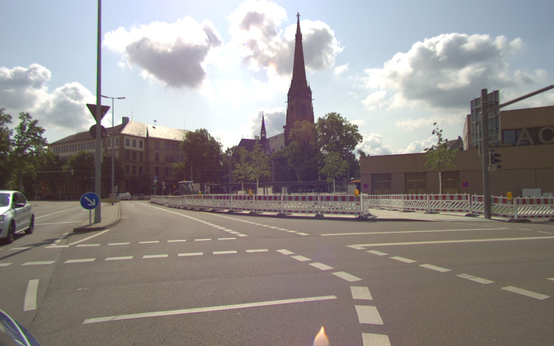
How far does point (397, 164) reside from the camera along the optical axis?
29.6 m

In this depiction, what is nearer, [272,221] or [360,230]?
[360,230]

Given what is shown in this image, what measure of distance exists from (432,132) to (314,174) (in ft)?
185

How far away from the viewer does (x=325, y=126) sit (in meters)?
78.8

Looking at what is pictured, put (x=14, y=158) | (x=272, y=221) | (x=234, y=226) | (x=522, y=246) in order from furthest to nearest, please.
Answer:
(x=14, y=158)
(x=272, y=221)
(x=234, y=226)
(x=522, y=246)

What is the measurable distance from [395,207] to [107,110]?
17919mm

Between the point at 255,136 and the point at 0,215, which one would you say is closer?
the point at 0,215

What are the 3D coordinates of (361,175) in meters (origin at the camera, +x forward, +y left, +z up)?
(31.12, -8.31, -0.22)

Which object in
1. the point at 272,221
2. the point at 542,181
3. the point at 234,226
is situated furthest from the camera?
the point at 542,181

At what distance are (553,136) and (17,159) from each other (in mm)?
71727

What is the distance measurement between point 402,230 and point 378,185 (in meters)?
21.0

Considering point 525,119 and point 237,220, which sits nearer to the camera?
point 237,220

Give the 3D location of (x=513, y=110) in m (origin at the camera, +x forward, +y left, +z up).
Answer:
(25.62, -18.91, 4.86)

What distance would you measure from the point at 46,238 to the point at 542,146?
3150cm

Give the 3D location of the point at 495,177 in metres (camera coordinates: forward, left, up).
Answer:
(25.95, -17.81, -0.40)

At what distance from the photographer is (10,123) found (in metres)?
54.4

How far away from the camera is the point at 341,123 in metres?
77.1

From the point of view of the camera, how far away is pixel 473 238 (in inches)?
342

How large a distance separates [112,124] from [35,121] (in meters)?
29.2

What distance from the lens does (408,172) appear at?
29161 millimetres

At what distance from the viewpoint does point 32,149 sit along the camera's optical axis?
53.1 metres

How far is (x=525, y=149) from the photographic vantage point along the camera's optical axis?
2513cm

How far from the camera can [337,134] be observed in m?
79.7
